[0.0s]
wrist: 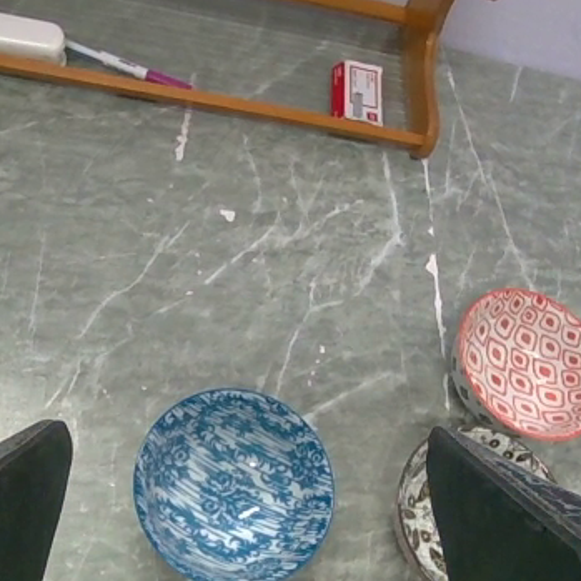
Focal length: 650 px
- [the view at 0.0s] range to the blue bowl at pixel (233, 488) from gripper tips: 28.3 cm
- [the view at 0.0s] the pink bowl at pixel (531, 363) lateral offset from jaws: right by 20.5 cm
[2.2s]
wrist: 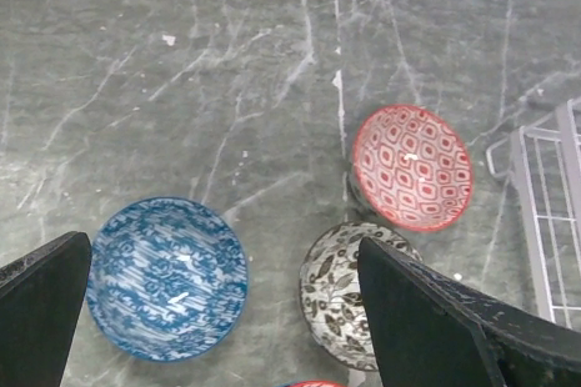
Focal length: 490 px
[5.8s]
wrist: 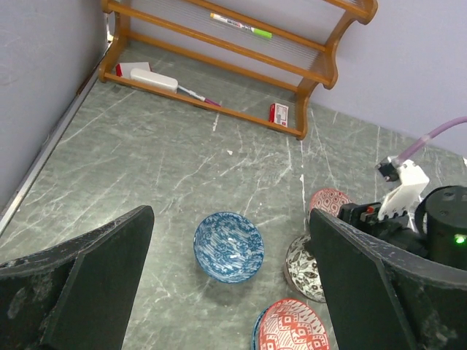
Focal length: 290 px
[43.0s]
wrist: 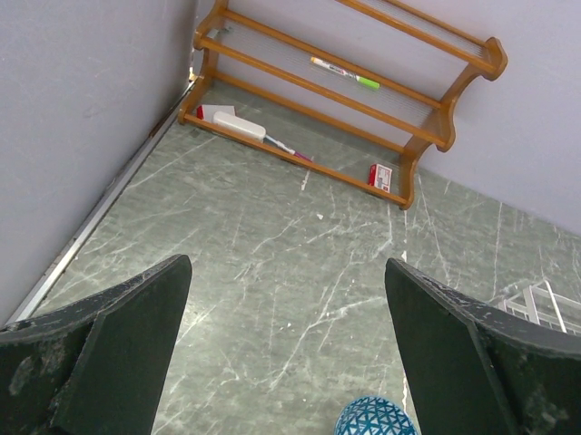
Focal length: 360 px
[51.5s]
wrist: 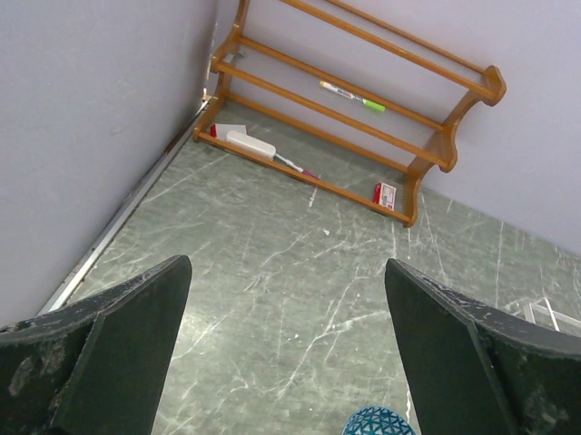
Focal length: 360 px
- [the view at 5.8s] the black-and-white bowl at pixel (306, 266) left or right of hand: right
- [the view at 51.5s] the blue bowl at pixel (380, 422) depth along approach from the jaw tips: 1.2 cm
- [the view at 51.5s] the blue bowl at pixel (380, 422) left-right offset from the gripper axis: right by 11.5 cm
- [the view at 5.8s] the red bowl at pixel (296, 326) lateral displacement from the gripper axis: right by 9.9 cm
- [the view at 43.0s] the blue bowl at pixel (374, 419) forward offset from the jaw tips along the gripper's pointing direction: 1.1 cm
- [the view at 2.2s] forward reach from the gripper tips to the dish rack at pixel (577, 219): 16.3 cm
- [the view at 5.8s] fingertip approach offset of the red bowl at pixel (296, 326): 2.8 cm
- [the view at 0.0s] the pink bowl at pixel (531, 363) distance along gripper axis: 22.8 cm
